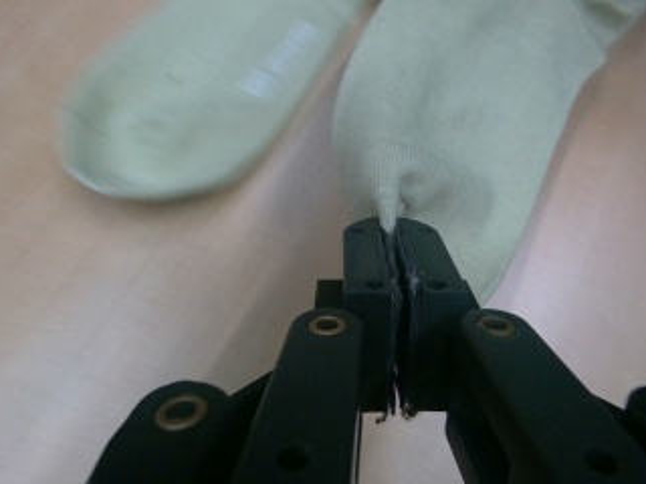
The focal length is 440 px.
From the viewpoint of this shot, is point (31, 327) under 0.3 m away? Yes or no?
Yes
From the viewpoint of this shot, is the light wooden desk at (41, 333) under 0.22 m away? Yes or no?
Yes
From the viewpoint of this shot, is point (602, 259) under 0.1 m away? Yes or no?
No
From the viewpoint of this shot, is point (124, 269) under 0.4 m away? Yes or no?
Yes
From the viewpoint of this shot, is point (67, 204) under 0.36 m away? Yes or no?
Yes
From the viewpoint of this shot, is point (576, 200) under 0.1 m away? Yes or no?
No
